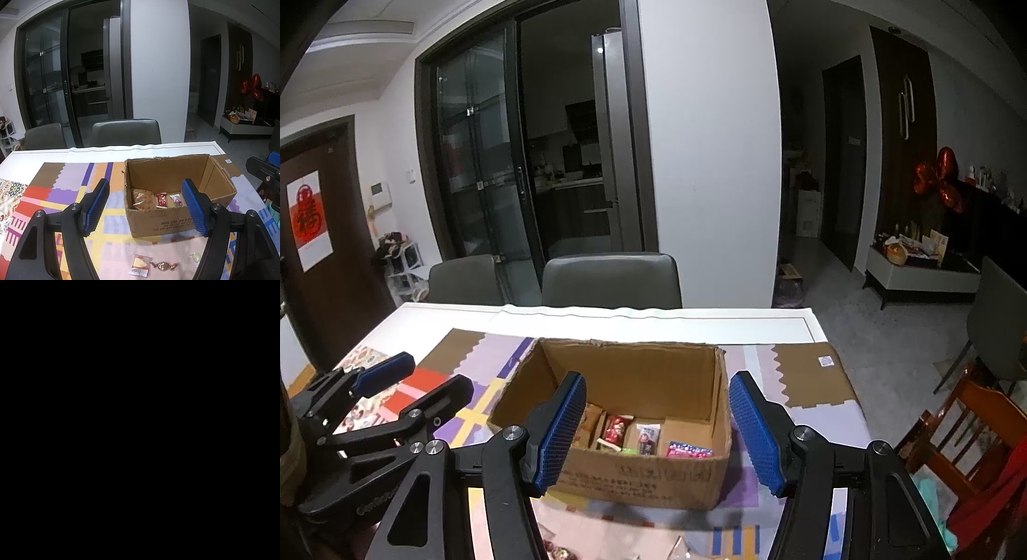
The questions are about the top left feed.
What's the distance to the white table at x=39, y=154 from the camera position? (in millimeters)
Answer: Around 636 mm.
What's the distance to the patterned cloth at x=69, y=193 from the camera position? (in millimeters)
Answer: Around 402 mm.
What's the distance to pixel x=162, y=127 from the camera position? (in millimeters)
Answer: Around 1464 mm.
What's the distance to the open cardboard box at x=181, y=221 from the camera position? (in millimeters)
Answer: Around 232 mm.
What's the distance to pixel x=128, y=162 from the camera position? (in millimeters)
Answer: Around 323 mm.
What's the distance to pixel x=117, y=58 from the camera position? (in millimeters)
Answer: Around 1196 mm.
